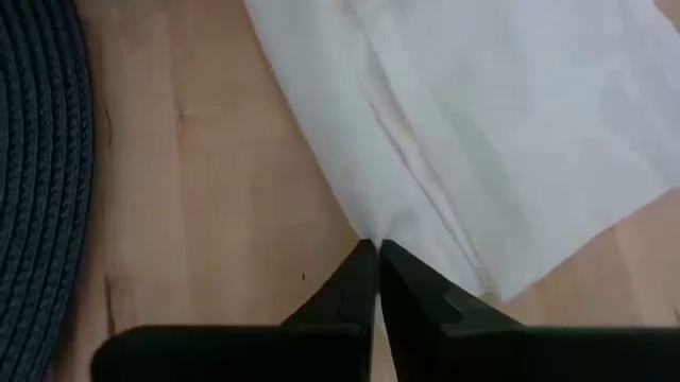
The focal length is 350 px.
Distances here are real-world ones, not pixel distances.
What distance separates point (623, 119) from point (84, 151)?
226 millimetres

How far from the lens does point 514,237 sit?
0.468 feet

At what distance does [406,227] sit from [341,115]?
0.170ft

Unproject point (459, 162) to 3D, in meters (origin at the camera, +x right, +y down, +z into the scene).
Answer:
(0.049, -0.012, 0.144)

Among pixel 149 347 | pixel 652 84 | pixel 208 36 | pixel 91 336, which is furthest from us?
pixel 652 84

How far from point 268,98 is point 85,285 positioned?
9.4cm

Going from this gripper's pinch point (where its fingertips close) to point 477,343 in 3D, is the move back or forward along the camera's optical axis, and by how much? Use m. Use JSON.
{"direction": "back", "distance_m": 0.064}

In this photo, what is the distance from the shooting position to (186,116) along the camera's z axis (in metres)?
0.132

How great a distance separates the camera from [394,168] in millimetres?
138

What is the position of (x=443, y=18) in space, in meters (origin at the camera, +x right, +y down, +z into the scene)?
(0.044, -0.077, 0.150)

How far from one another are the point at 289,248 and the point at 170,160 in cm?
5.5

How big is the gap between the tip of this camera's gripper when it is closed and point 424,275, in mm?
32

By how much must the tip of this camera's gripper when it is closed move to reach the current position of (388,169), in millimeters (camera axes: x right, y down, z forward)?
(8, -28, 29)

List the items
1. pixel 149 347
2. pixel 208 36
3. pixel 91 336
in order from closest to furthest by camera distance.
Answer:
pixel 149 347
pixel 91 336
pixel 208 36

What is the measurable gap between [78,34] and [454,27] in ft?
0.495

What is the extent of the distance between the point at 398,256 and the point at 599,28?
160 millimetres

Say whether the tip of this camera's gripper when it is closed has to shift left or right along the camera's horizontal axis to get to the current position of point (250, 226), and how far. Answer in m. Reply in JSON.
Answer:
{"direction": "left", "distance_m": 0.045}

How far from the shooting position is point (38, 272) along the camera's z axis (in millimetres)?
113

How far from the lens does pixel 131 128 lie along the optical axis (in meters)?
0.128

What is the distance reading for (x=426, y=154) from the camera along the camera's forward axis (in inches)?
5.57

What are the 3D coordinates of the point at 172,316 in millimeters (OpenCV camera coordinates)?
(-59, 43, 118)

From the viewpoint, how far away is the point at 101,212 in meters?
0.121

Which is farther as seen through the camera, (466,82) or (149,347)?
(466,82)

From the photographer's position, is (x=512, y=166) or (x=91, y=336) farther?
(x=512, y=166)

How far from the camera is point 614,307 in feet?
0.461

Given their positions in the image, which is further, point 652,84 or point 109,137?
point 652,84

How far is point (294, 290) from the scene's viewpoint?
0.125 meters
